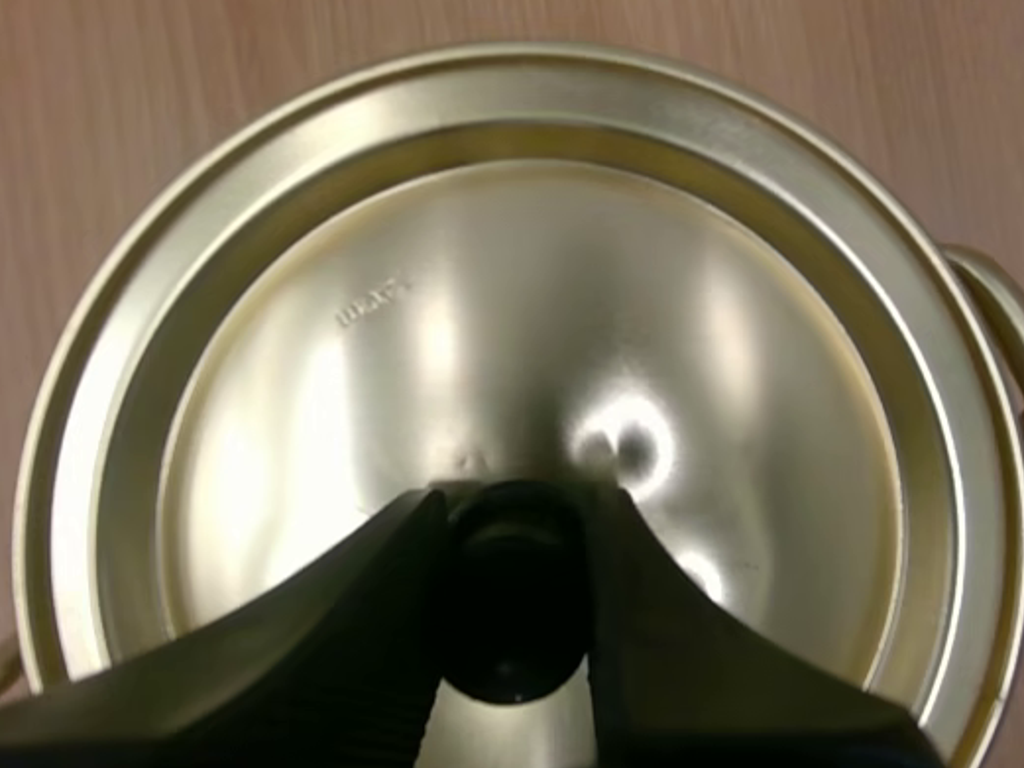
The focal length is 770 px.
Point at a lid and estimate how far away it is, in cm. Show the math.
Pixel: (482, 264)
Endpoints: (63, 342), (1015, 437)
Apparent size = sqrt((1015 - 63)^2 + (437 - 342)^2) = 957 px
Real size ≈ 17.5 cm
Distance from the camera = focal length * real size / apparent size = 770 * 17.5 / 957 = 14.1 cm
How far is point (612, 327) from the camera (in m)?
0.149
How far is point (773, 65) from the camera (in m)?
0.247
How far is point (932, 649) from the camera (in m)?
0.139
